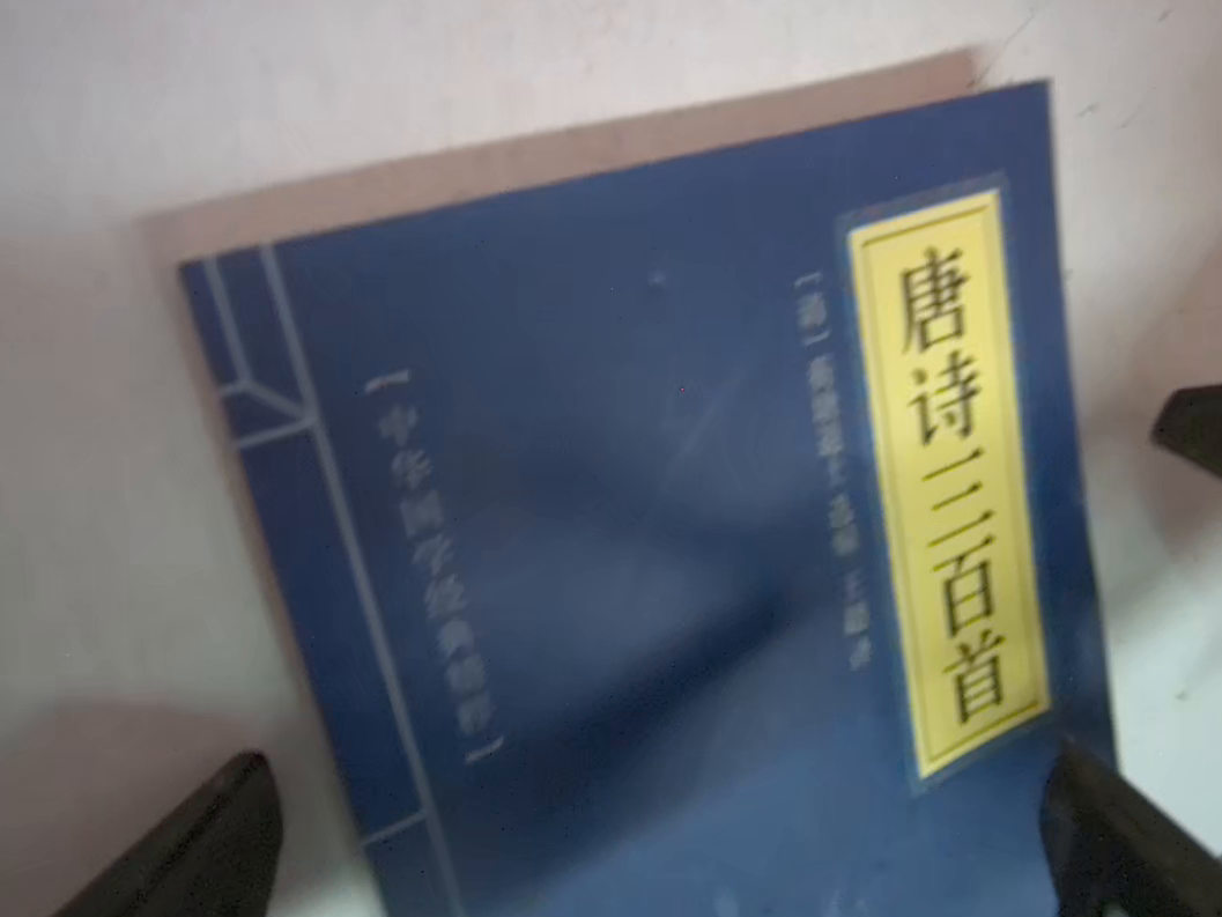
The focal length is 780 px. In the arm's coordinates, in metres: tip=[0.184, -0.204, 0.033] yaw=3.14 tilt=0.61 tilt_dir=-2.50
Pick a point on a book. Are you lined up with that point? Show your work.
Book: at (680, 577)
Spot straight below the gripper: (576, 704)
Error right in the image ≈ 0.018 m
Error up in the image ≈ 0.015 m
Image right, in the arm's axes = (cos(yaw), sin(yaw)) = (cos(3.14), sin(3.14)) = (-1.000, 0.002)
Image up, in the arm's axes = (-sin(yaw), cos(yaw)) = (-0.002, -1.000)
Move = error right · image right + error up · image up = 0.018 · (-1.000, 0.002) + 0.015 · (-0.002, -1.000) = (-0.018, -0.015) m
Target = tip + move = (0.184, -0.204) + (-0.018, -0.015) = (0.166, -0.219) m
Distance to move = √((-0.018)² + (-0.015)²) = 0.023 m
Lined up (within 0.02 m)? 0.023 ≥ 0.02, so no
